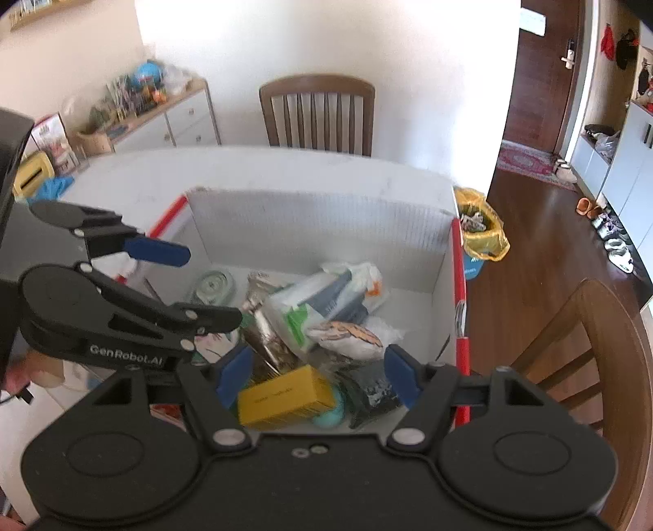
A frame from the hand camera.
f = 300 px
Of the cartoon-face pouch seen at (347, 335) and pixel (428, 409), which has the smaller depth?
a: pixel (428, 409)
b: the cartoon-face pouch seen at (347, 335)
a

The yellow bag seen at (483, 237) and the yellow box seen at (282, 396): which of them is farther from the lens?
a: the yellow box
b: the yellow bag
b

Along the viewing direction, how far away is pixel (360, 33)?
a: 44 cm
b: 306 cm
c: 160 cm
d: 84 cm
d

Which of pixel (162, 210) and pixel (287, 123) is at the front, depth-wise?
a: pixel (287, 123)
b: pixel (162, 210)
b

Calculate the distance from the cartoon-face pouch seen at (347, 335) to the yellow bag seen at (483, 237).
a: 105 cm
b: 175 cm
a

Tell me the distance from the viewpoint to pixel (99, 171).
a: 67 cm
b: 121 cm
a

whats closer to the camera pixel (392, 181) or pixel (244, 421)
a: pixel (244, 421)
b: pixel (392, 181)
a

